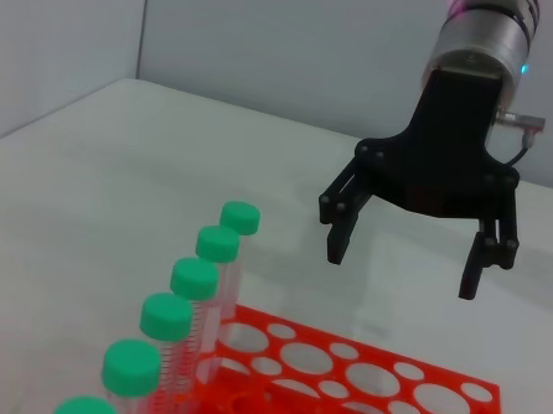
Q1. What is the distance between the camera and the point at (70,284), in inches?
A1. 20.0in.

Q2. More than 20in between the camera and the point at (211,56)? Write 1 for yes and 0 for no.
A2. 1

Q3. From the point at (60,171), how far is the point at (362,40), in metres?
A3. 0.408m.

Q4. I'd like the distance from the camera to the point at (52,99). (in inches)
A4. 30.3in.

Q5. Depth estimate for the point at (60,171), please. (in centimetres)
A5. 66.0cm.

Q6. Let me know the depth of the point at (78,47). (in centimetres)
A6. 78.6cm.

